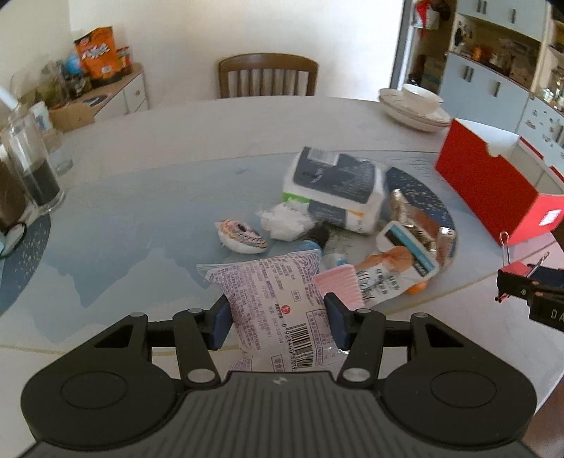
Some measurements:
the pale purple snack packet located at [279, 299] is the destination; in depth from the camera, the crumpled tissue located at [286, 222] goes closer
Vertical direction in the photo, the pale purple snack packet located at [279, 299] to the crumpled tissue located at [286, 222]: up.
